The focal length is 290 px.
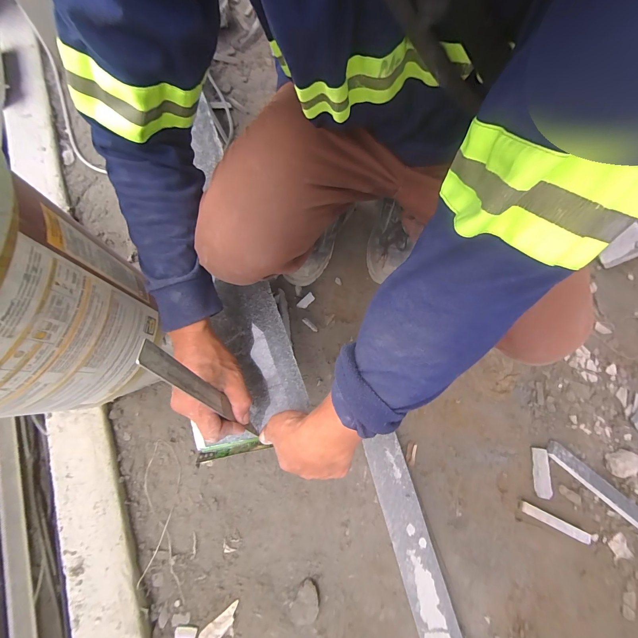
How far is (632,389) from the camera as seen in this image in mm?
654

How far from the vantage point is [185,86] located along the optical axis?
267mm

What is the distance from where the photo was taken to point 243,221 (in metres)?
0.292

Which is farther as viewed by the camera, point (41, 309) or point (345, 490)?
point (345, 490)

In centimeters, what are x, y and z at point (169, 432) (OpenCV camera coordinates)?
(-31.9, 24.3, 61.4)

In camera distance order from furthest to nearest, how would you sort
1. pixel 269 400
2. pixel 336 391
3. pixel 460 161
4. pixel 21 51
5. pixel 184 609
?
pixel 21 51
pixel 184 609
pixel 269 400
pixel 336 391
pixel 460 161

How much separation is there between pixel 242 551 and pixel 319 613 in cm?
18.0

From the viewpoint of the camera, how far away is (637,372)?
66.8 centimetres

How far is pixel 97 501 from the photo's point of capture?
56.1 cm

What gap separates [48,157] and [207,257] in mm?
863

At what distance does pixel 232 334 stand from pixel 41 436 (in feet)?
2.707

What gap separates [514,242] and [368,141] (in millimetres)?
287

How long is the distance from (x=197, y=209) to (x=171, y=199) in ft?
0.111

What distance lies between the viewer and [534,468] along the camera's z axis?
60.2 centimetres

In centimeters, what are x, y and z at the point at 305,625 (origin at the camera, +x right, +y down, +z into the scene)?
(-2.5, 57.0, 53.3)

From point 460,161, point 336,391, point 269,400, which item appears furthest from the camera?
point 269,400

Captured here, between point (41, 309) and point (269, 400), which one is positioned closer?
point (41, 309)

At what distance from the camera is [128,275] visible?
40.8 centimetres

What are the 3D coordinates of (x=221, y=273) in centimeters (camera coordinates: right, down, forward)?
(-11.1, -5.2, 32.7)

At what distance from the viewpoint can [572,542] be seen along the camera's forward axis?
21.98 inches

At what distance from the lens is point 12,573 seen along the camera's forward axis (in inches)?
24.97

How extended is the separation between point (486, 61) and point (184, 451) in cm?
73.9

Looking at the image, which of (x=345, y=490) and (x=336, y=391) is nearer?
(x=336, y=391)
